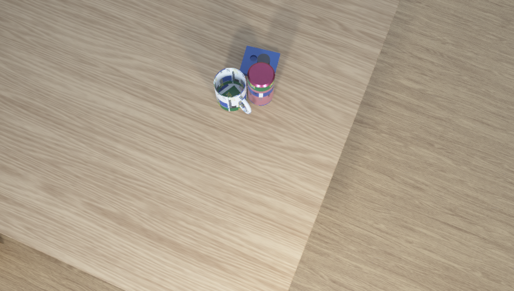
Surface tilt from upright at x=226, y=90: 90°
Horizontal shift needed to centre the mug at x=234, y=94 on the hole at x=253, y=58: 12 cm
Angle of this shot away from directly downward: 17°
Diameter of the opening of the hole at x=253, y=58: 2 cm
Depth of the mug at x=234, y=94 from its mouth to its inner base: 9 cm
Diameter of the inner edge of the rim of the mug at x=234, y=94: 8 cm
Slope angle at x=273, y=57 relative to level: 0°
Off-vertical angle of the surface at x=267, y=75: 90°
